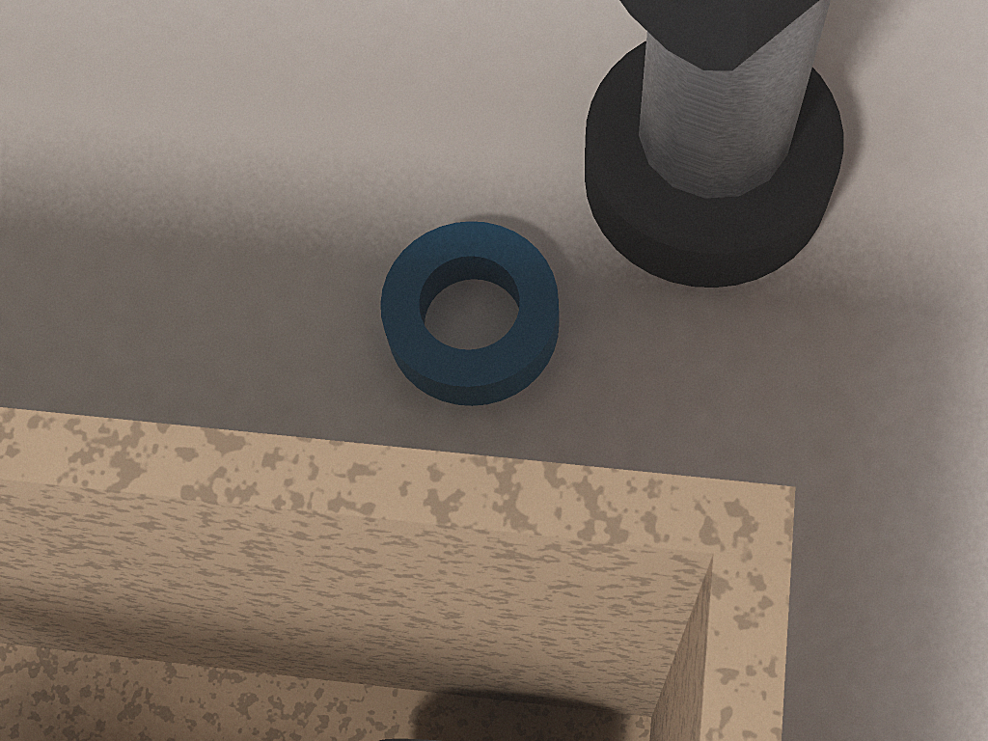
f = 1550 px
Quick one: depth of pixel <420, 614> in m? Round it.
The depth is 0.34 metres.

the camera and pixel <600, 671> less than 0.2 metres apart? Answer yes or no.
no

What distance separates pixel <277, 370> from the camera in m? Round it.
Roughly 0.51 metres.

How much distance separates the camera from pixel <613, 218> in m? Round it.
0.49 metres.

